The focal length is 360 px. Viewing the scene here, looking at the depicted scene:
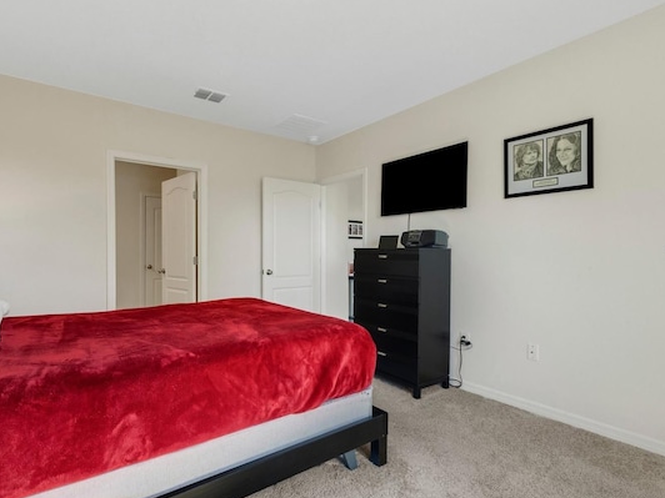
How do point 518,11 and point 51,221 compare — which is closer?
point 518,11

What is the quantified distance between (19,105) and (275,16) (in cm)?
228

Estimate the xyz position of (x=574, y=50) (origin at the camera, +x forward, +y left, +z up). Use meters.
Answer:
(2.43, -1.57, 1.29)

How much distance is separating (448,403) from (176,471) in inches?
79.0

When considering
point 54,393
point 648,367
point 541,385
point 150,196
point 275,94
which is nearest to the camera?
point 54,393

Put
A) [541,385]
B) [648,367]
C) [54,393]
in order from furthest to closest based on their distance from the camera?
[541,385] > [648,367] > [54,393]

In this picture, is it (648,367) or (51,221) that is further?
(51,221)

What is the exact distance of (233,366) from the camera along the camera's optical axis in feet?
4.60

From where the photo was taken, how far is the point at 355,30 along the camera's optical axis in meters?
2.25

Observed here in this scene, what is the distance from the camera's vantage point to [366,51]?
2479 millimetres

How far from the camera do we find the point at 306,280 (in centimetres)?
437

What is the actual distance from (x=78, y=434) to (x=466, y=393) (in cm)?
265

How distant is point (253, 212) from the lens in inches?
161

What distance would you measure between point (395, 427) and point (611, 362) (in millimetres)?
1359

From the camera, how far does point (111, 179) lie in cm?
314

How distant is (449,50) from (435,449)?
253cm

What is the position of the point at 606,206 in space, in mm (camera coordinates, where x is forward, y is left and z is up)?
(2287, -1672, 259)

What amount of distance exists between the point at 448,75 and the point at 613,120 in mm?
1142

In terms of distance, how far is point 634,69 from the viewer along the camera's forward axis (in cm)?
220

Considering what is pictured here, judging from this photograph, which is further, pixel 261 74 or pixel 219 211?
pixel 219 211

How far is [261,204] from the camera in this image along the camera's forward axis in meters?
4.13

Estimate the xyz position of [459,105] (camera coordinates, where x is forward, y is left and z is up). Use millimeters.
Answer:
(3066, -1055, 1205)

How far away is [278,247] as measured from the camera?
164 inches
